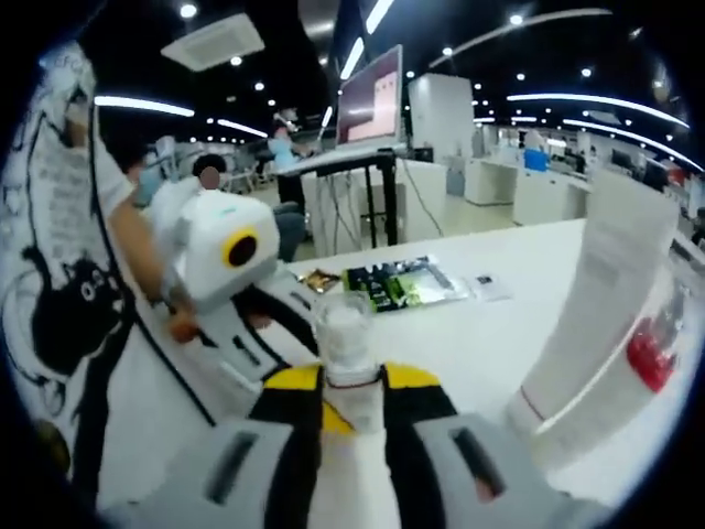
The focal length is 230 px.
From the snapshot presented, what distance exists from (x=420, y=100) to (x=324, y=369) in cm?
486.4

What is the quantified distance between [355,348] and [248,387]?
0.257 feet

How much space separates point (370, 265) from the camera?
380 millimetres

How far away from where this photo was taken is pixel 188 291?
11.4cm

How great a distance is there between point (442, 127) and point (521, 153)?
1834mm

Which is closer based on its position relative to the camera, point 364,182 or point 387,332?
point 387,332

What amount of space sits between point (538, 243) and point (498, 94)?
5.616 m

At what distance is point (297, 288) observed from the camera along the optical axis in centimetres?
17.7

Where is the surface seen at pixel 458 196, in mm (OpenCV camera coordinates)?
(1800, -1116, 3534)

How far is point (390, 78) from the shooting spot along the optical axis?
37.6 centimetres

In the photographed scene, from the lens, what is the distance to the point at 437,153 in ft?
12.033

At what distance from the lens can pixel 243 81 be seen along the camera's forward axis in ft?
9.153

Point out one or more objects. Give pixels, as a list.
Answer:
- tube (590,297)

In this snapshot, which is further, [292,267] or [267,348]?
[292,267]

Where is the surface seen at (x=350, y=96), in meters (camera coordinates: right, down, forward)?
(-0.008, -0.486, 0.549)

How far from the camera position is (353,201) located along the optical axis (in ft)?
5.276

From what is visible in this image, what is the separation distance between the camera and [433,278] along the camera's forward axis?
12.56 inches
